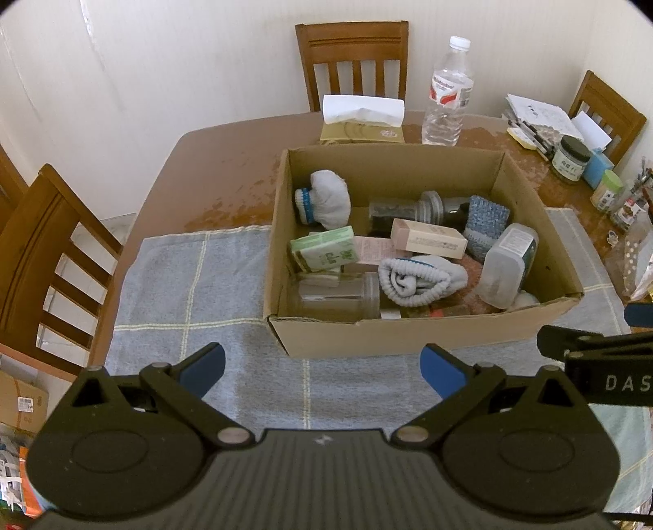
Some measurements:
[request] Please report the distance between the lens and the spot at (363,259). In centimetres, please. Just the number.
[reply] 33.5
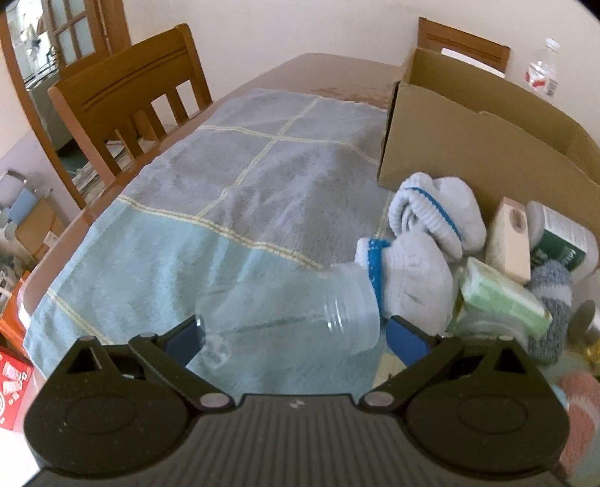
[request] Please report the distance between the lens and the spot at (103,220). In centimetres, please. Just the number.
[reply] 23.6
